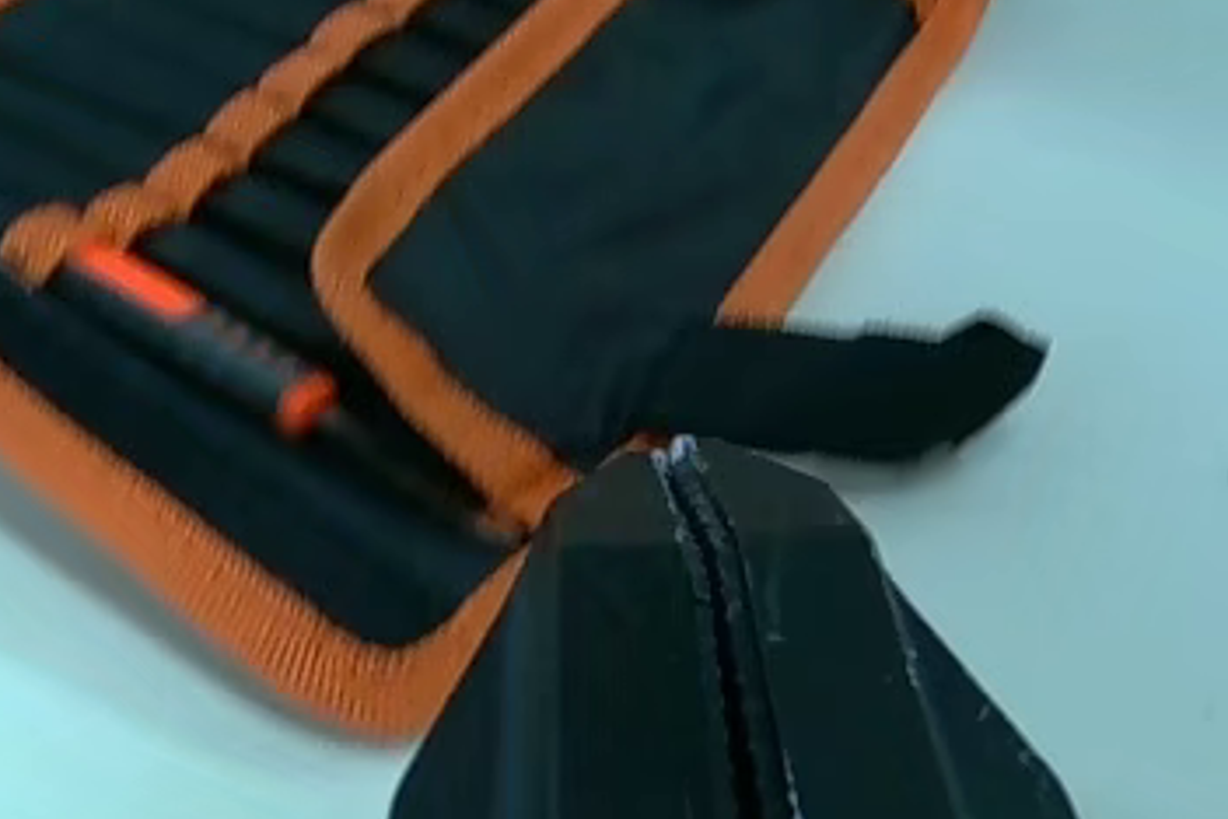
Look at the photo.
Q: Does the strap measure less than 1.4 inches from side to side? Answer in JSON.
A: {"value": true}
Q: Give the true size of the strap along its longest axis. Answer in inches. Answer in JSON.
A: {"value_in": 2.1}
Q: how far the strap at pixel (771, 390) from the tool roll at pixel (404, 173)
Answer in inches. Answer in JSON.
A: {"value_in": 2.6}
